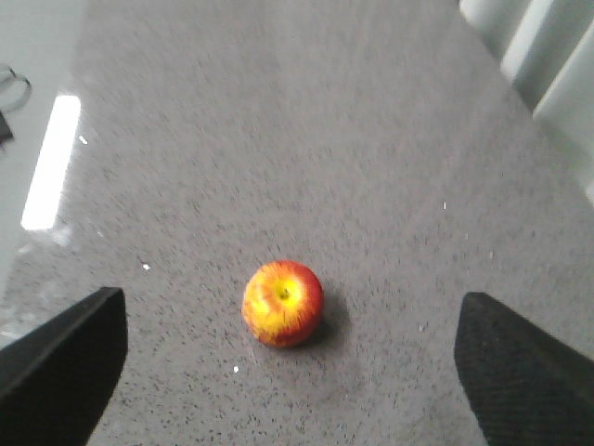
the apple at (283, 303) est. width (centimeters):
6.9
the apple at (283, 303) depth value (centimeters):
38.5
